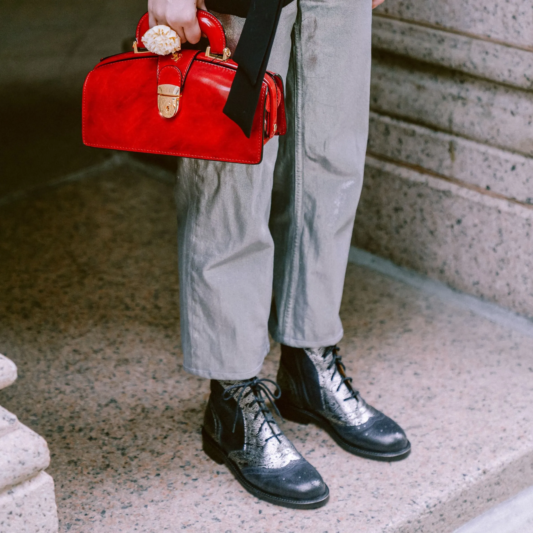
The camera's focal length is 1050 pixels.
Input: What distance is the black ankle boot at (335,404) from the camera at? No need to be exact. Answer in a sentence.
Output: The black ankle boot at (335,404) is at a depth of 196cm.
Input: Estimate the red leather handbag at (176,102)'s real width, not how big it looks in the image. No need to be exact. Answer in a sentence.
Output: In reality, the red leather handbag at (176,102) is 31cm wide.
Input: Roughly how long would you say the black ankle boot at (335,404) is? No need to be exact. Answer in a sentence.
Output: The object referred to as the black ankle boot at (335,404) is roughly 29cm long.
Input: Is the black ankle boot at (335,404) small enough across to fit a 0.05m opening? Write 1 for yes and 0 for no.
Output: 0
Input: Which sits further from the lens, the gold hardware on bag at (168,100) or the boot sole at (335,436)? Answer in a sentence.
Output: From the camera's viewpoint, the farther of the boot sole at (335,436) and the gold hardware on bag at (168,100) is the boot sole.
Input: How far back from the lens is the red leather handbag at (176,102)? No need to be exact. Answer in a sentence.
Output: Looking through the camera, the red leather handbag at (176,102) is about 163cm away.
